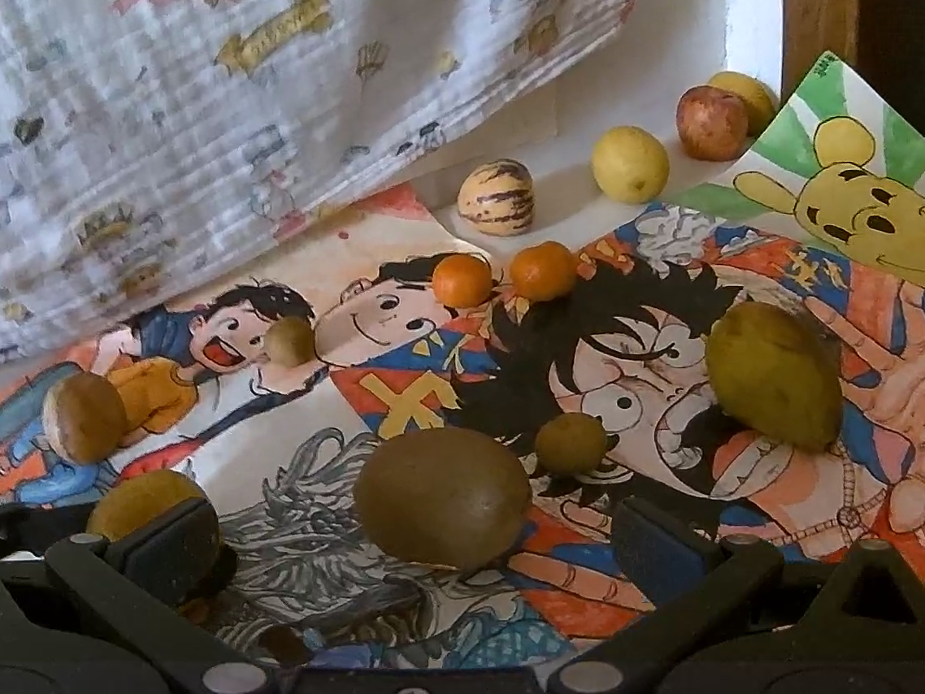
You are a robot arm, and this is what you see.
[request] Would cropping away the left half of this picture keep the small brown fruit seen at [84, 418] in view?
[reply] No.
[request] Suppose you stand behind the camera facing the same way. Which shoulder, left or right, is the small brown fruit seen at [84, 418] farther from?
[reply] Right.
